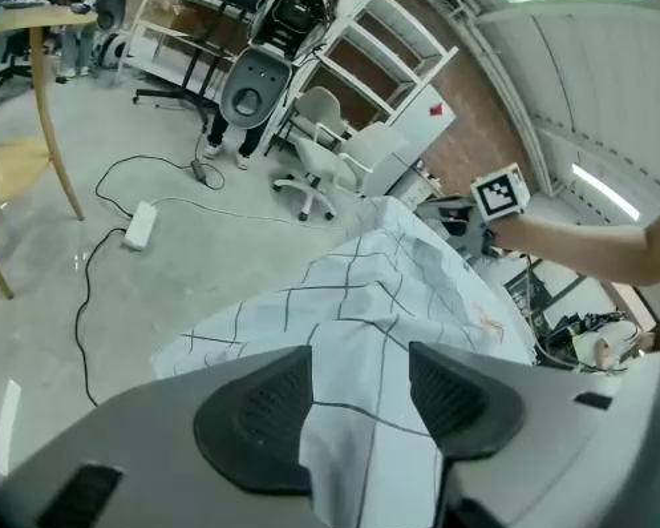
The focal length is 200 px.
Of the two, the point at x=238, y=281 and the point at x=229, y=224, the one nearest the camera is the point at x=238, y=281.
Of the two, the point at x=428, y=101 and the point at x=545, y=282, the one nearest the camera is the point at x=428, y=101.
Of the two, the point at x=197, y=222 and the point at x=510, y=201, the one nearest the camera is the point at x=510, y=201.
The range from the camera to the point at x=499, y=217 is 24.5 cm.
